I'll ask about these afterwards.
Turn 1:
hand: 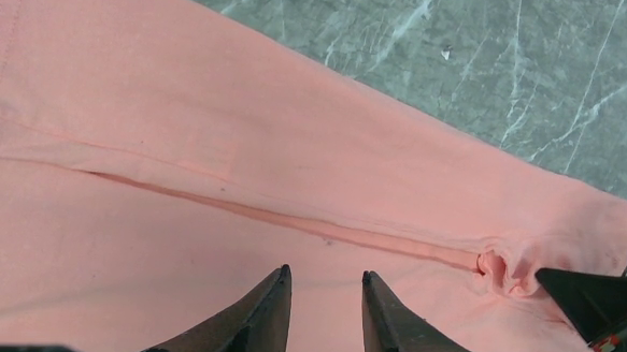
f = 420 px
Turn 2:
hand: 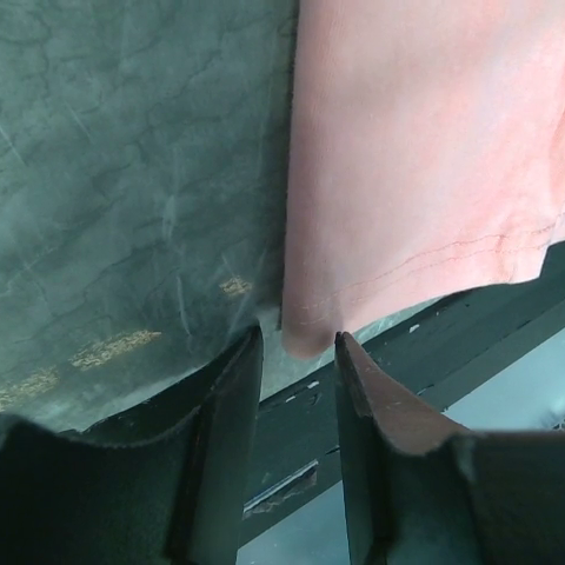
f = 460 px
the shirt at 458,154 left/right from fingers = Right: 48 mm
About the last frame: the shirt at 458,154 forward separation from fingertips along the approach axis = 35 mm
